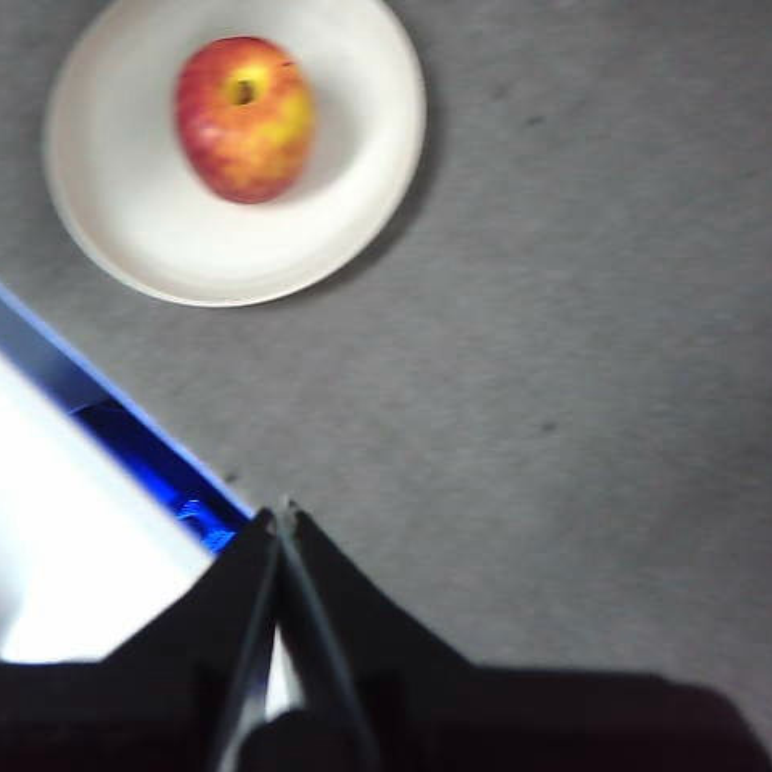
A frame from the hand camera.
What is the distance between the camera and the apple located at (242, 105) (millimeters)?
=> 341 millimeters.
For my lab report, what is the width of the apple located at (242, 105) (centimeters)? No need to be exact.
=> 7 centimeters.
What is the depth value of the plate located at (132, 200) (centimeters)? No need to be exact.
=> 40 centimeters.
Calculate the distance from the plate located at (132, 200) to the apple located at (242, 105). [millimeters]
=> 91 millimeters.
